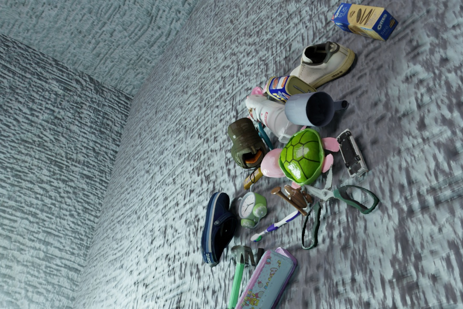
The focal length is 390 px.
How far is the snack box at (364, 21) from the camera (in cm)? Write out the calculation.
Edges: (334, 12), (395, 28)
Real span across the view: about 16.0 cm
Span in pixels = sqrt((395 - 334)^2 + (28 - 12)^2) = 63 px
Depth = focal length * real span / span in pixels = 390 * 16.0 / 63 = 99.0 cm
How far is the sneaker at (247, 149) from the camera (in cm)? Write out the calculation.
Edges: (233, 122), (258, 168)
Real span across the view: about 14.8 cm
Span in pixels = sqrt((258 - 233)^2 + (168 - 122)^2) = 52 px
Depth = focal length * real span / span in pixels = 390 * 14.8 / 52 = 111.0 cm
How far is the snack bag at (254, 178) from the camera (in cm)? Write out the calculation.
Edges: (243, 187), (261, 170)
Real span across the view: about 7.4 cm
Span in pixels = sqrt((261 - 243)^2 + (187 - 170)^2) = 25 px
Depth = focal length * real span / span in pixels = 390 * 7.4 / 25 = 115.4 cm
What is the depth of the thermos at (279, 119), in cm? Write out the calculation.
Edges: (259, 102), (293, 135)
Real span across the view: about 13.5 cm
Span in pixels = sqrt((293 - 259)^2 + (135 - 102)^2) = 47 px
Depth = focal length * real span / span in pixels = 390 * 13.5 / 47 = 112.0 cm
